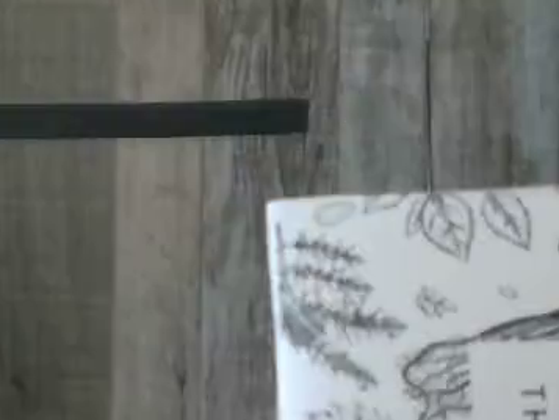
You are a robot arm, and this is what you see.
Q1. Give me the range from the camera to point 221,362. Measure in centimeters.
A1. 48.7 cm

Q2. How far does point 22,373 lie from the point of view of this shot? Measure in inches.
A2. 19.2 in

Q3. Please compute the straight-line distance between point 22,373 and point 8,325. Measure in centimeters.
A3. 2.7 cm

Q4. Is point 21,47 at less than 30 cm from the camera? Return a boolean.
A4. false

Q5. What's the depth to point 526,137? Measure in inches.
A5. 19.7 in

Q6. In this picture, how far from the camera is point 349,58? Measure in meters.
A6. 0.507 m

